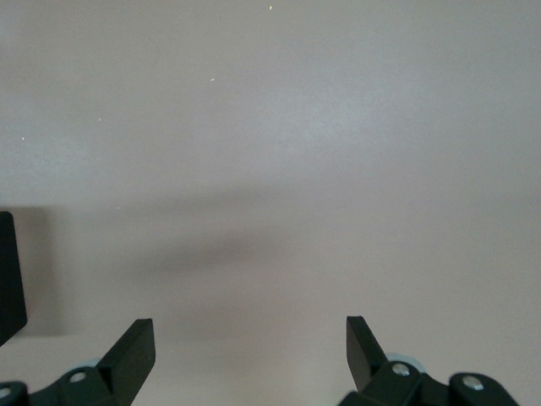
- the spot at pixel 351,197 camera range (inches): 23
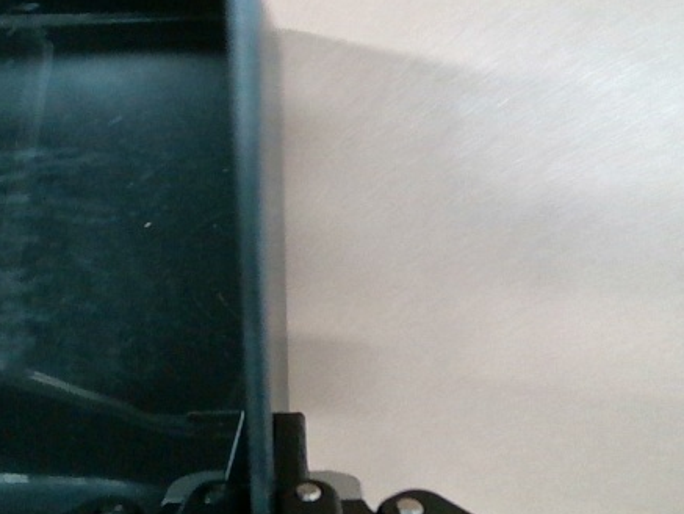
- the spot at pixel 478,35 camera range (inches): 8
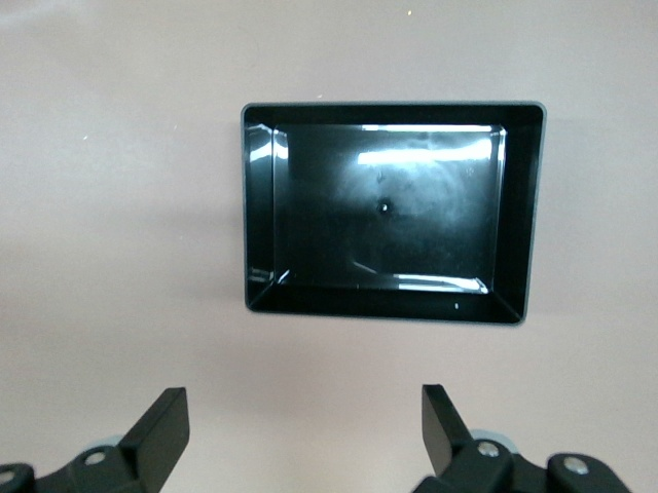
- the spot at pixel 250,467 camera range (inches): 25
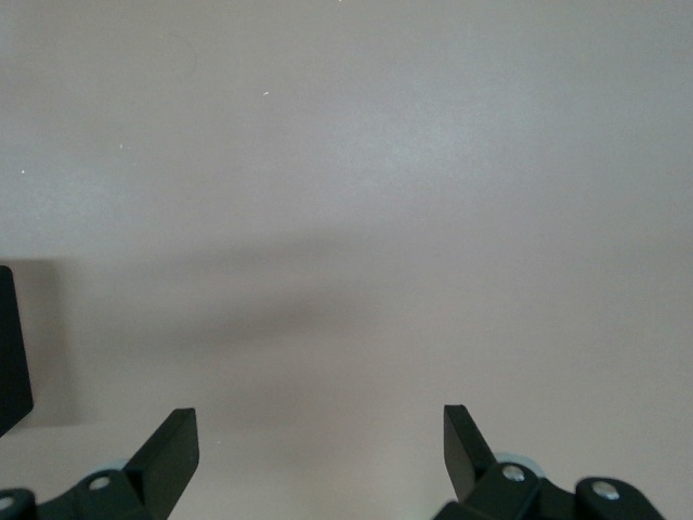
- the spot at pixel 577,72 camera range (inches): 21
